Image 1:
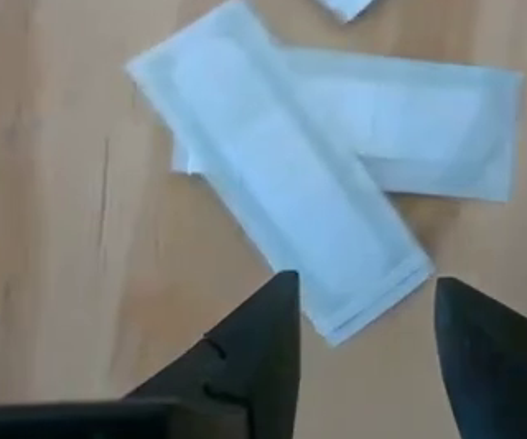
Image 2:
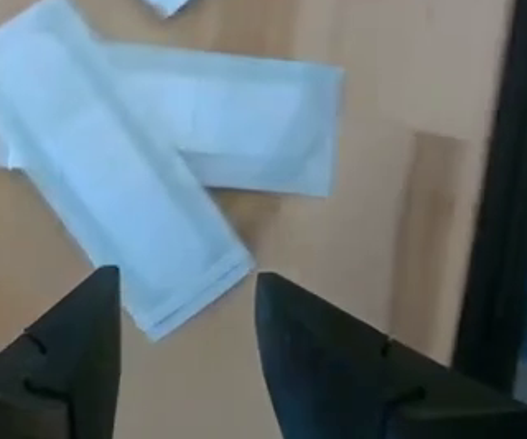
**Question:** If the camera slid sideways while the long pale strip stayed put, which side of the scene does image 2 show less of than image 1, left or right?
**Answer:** Left

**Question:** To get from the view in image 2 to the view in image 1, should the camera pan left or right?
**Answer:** Left

